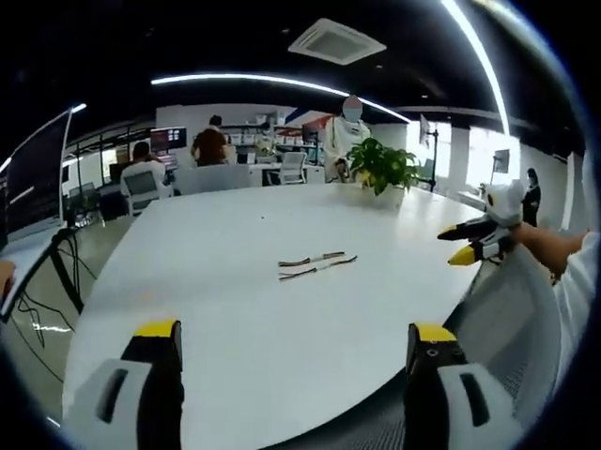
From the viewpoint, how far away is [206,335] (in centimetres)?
22.4

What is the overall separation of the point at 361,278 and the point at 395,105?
5881 millimetres

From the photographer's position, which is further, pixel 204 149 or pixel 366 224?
pixel 204 149

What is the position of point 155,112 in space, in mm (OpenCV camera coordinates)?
(-3951, -3391, 3648)

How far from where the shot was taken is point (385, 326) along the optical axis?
0.819ft

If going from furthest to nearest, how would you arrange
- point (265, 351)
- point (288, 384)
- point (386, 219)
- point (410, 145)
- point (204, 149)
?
point (410, 145) > point (204, 149) > point (386, 219) > point (265, 351) > point (288, 384)

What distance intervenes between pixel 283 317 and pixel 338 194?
92.9cm

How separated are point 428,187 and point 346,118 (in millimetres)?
1431

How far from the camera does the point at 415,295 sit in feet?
1.018

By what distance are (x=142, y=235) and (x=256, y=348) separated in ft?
1.819

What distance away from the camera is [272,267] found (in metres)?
0.394

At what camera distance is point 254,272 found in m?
0.376

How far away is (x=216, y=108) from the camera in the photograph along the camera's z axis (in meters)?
4.444

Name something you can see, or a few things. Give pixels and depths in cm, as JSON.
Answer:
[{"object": "potted plant", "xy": [383, 171], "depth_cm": 78.3}, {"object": "white bench", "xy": [235, 309], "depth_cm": 27.7}]

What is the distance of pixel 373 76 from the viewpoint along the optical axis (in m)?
2.890

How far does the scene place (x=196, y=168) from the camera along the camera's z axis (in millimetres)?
1126

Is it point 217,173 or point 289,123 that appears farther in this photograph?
point 289,123

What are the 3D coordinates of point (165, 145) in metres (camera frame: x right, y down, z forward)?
(-2.094, -1.400, 2.412)
